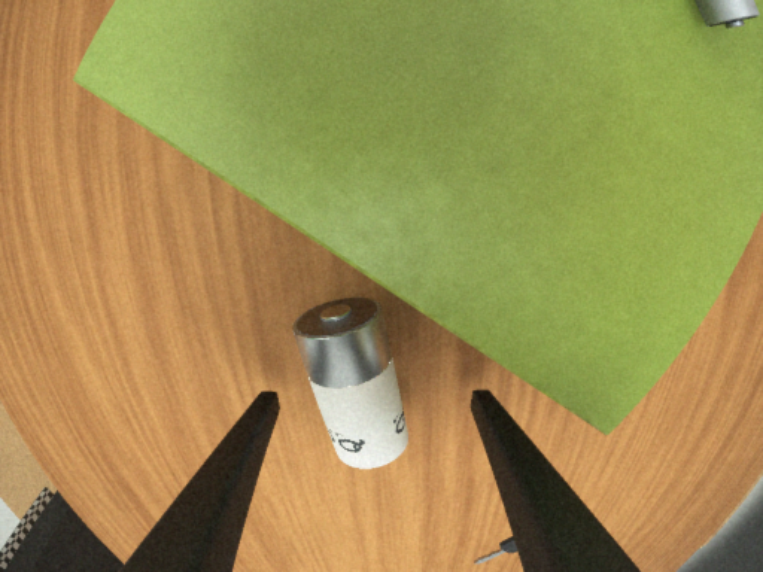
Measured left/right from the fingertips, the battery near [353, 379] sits 0.5 cm to the left.
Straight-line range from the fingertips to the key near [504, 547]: 15.8 cm.
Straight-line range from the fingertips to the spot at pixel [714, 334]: 17.8 cm.
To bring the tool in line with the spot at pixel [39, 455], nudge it left.
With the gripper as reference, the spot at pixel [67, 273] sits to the left.
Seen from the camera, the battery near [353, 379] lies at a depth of 8.9 cm.
